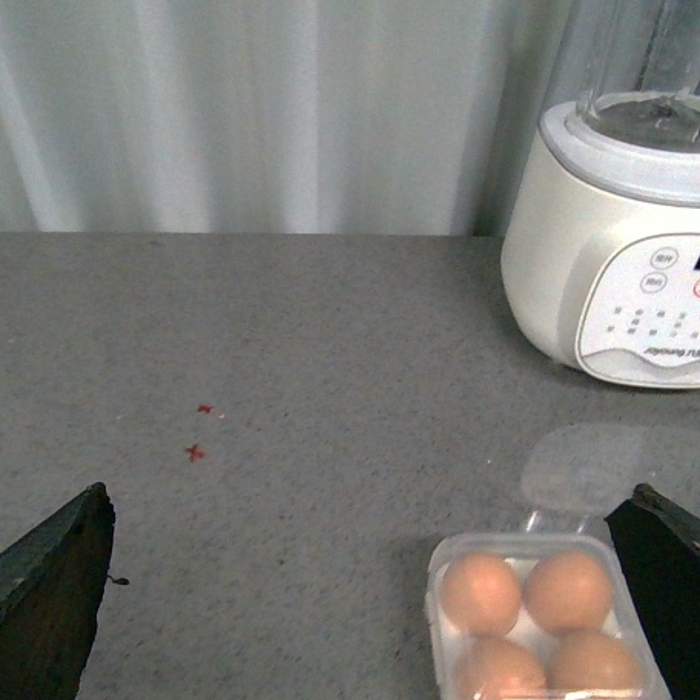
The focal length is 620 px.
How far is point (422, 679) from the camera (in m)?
0.331
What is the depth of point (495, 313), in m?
0.603
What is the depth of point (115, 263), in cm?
67.9
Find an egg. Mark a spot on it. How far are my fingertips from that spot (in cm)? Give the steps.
Where the fingertips would meet: at (361, 507), depth ~ 10.2 cm
Egg: at (481, 587), depth ~ 30.9 cm
Ahead = object depth - fingertip depth = 30.9 - 10.2 = 20.7 cm
Right of the fingertips ~ 7.9 cm
Down from the fingertips ~ 8.5 cm
Straight-line distance = sqrt(ahead**2 + right**2 + down**2) = sqrt(20.7**2 + 7.9**2 + 8.5**2) = 23.7 cm
